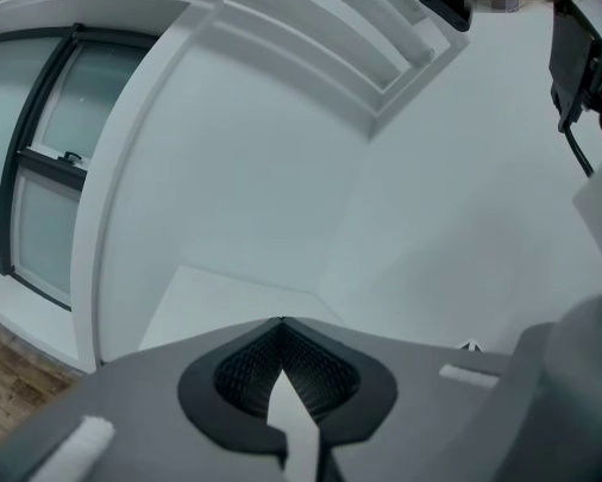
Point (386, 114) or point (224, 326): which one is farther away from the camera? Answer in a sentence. I'd go with point (386, 114).
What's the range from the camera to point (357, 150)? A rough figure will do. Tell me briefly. Approximately 787 millimetres.
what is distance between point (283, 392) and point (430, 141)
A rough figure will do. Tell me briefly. About 863 millimetres apart.
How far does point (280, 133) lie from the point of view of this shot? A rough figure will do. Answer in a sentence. Its depth is about 627 millimetres.
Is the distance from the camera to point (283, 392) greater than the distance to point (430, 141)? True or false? False
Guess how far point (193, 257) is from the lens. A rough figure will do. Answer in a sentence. That's 597 millimetres.
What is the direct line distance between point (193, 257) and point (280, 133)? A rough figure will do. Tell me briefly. Roughly 581 millimetres in a straight line.
